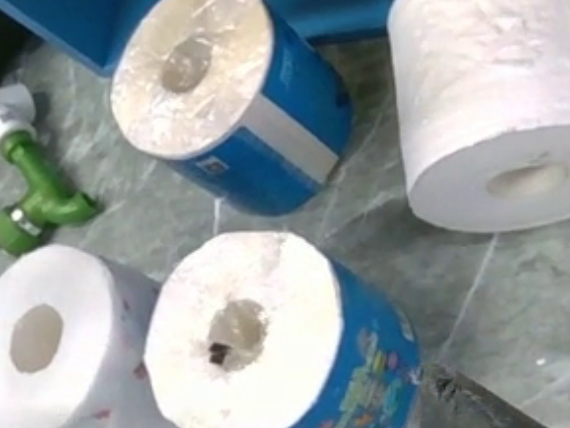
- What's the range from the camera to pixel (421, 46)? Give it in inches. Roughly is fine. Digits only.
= 16
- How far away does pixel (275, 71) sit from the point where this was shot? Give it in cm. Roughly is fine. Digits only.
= 46
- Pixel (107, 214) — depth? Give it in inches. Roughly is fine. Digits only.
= 25
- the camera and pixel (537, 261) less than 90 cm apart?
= yep
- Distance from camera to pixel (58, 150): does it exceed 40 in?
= nope
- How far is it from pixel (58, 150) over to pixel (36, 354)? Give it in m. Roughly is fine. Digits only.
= 0.25
